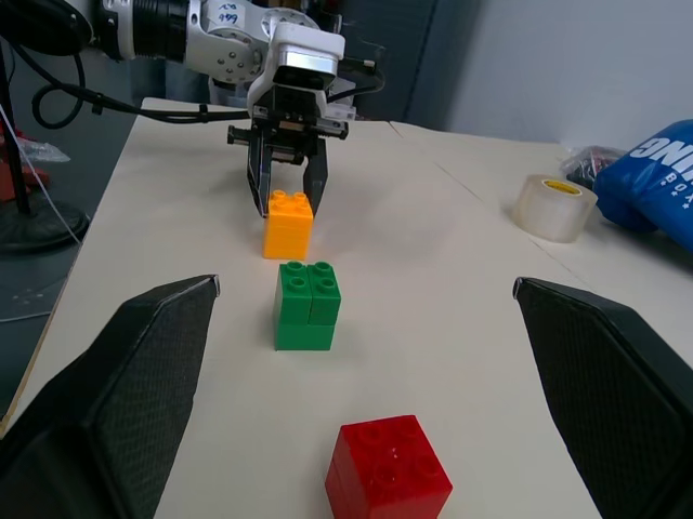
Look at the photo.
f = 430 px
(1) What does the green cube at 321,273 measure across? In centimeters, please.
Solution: Approx. 1.5 centimeters
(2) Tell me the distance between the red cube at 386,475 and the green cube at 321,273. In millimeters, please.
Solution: Approx. 118 millimeters
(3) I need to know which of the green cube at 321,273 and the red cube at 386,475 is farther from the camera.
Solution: The green cube
